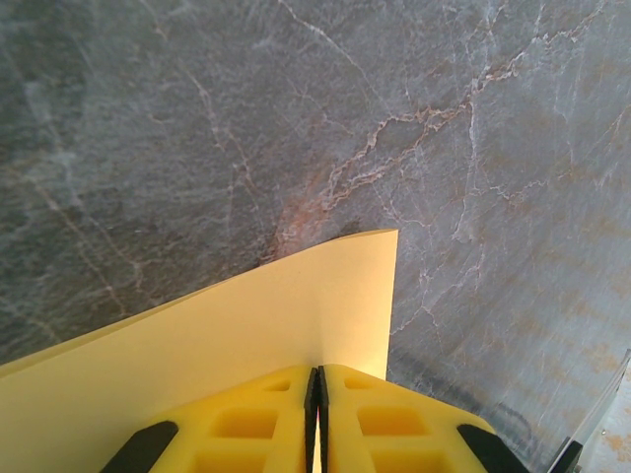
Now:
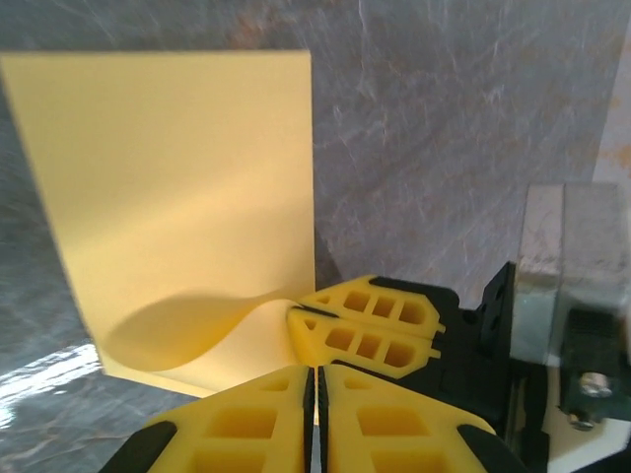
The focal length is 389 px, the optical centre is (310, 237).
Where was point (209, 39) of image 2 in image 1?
[236, 256]
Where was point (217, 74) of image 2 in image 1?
[248, 303]
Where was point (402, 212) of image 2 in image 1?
[485, 355]
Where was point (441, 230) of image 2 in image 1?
[522, 352]
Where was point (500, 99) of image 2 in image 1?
[611, 179]
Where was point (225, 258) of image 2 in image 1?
out of view
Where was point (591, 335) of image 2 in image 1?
moved
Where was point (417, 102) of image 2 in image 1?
[523, 223]
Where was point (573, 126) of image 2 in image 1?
out of view
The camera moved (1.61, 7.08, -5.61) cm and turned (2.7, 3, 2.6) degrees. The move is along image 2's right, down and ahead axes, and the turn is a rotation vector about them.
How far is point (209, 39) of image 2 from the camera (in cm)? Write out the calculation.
In image 1: (236, 256)
Lens distortion: small
Corrected for the turn = (236, 256) rotated by (-2.7, -3, -2.6) degrees = (216, 279)
Parallax in y = 279 - 39 = 240 px
Pixels from centre = 279 - 237 = 42 px
Depth = (focal length × move down - pixels from centre × move ahead) / parallax = (389 × 7.08 - 42 × (-5.61)) / 240 = (2754.12 - (-235.62)) / 240 = 2989.74 / 240 = 12.5 cm
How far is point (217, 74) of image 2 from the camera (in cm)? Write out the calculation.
In image 1: (248, 303)
Lens distortion: small
Corrected for the turn = (248, 303) rotated by (-2.7, -3, -2.6) degrees = (230, 326)
Parallax in y = 326 - 74 = 252 px
Pixels from centre = 326 - 237 = 89 px
Depth = (focal length × move down - pixels from centre × move ahead) / parallax = (389 × 7.08 - 89 × (-5.61)) / 252 = (2754.12 - (-499.29)) / 252 = 3253.41 / 252 = 12.9 cm
